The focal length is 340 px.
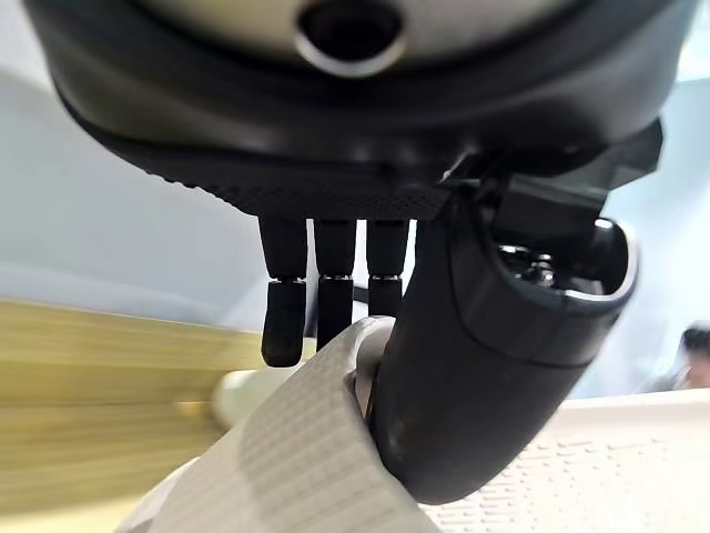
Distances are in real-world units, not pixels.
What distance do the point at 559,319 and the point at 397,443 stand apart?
0.151ft

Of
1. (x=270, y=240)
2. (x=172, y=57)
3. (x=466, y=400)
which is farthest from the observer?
(x=270, y=240)

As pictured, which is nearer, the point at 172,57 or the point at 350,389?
the point at 172,57

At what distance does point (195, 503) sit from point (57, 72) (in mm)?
93

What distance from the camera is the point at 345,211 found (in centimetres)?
8.6

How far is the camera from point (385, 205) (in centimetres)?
8.1

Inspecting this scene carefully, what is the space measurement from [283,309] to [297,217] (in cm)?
6.4

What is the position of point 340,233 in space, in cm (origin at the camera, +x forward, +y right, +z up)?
(14.1, -1.3, 1.9)

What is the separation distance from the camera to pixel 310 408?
0.082 metres

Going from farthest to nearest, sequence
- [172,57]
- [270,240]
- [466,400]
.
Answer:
[270,240], [466,400], [172,57]

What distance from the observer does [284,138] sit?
5.3cm

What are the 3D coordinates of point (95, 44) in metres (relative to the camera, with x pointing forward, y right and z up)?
(0.042, -0.035, 0.030)

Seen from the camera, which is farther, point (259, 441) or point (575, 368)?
point (259, 441)

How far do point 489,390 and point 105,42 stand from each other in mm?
77

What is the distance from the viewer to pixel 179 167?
0.202 feet

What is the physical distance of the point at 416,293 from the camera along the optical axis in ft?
0.211

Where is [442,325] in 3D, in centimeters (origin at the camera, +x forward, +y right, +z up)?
(6.1, 1.3, -0.8)

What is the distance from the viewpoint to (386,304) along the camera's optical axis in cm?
15.6

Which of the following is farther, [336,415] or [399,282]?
[399,282]

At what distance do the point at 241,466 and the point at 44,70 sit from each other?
0.355 metres

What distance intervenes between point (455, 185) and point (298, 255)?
0.093 metres

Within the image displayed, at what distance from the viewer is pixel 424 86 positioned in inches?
1.81

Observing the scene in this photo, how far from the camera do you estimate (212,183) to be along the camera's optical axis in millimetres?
66
